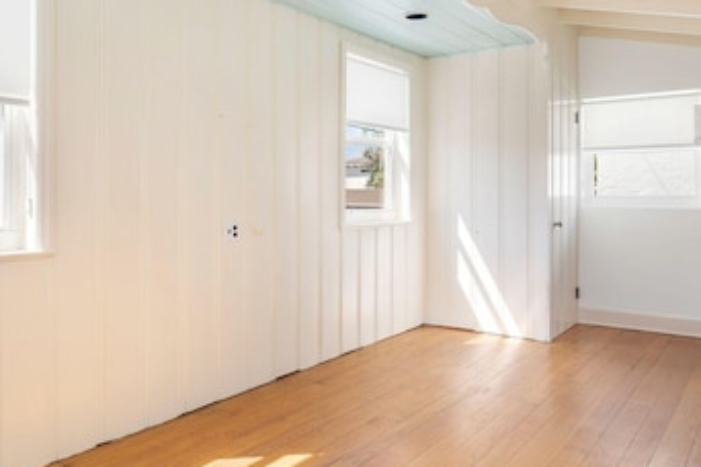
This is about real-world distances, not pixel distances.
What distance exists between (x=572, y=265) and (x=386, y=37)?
8.70 feet

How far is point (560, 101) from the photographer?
205 inches

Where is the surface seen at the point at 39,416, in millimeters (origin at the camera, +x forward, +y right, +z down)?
(2763, -1405, 821)

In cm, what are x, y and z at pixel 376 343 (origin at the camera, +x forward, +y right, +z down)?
(507, 20, 88)

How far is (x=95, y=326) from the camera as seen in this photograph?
9.72 ft

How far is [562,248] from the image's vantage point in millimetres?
5360

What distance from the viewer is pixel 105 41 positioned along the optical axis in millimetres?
2891

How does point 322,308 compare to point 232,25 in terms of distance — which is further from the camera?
point 322,308

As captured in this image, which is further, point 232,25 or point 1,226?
point 232,25

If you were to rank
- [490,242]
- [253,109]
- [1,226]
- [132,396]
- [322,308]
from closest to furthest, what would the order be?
[1,226] < [132,396] < [253,109] < [322,308] < [490,242]

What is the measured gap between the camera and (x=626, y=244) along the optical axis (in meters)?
5.56

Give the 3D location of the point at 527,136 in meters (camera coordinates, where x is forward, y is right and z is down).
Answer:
(5.07, 1.46, -0.82)

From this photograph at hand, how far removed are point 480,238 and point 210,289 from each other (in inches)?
106

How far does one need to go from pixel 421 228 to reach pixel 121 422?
3.24 meters

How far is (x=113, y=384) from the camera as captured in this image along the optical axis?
3066 millimetres

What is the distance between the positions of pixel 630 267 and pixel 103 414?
4.53m

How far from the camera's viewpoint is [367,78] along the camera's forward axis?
4894 millimetres

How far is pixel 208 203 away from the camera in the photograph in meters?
3.53

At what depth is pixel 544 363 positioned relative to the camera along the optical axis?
4.53 m

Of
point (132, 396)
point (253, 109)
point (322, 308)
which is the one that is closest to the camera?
point (132, 396)

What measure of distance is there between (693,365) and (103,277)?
159 inches

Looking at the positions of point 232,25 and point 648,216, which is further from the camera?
point 648,216

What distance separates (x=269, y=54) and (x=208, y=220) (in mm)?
1177
